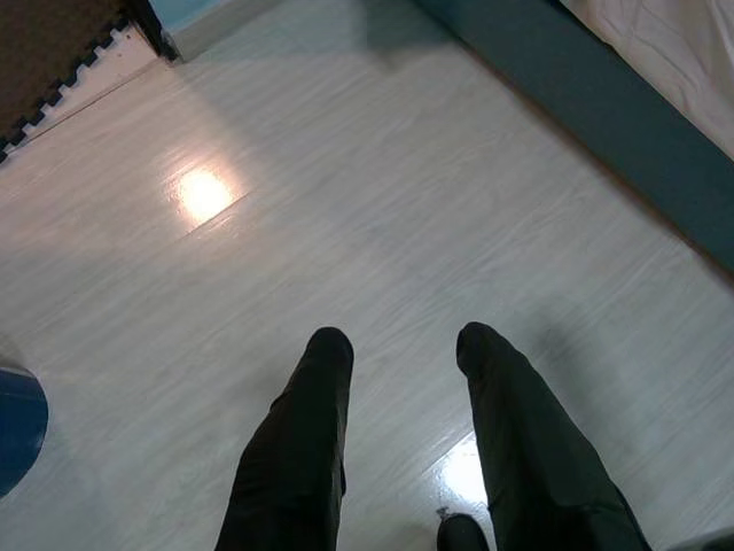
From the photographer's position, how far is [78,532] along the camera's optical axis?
0.693m

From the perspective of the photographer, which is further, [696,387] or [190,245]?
[190,245]

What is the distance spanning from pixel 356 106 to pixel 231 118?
244mm

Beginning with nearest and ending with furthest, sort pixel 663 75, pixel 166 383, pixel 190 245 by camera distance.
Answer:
1. pixel 663 75
2. pixel 166 383
3. pixel 190 245

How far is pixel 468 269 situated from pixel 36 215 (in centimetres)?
79.4

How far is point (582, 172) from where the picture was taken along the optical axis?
2.748ft

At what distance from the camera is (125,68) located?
989 millimetres

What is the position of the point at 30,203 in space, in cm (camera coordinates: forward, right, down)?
(89.1, -64.8, -13.4)

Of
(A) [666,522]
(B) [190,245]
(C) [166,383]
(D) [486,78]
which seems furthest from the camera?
(D) [486,78]

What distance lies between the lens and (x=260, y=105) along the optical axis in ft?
3.061

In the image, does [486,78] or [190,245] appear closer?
[190,245]

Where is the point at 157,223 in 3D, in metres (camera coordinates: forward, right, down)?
(0.856, -0.393, -0.094)

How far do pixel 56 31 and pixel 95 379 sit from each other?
76.3 centimetres

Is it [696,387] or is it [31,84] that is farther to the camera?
[31,84]

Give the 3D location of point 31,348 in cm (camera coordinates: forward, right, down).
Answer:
(79.3, -57.4, 12.1)

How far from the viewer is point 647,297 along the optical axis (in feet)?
2.481

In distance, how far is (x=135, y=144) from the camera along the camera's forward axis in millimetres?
921

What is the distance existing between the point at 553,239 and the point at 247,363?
539mm

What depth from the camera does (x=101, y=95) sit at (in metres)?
0.969

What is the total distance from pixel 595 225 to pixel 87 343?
86.8 cm

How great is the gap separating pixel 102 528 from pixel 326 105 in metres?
0.791

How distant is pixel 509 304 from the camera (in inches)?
30.09

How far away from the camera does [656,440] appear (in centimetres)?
68.6
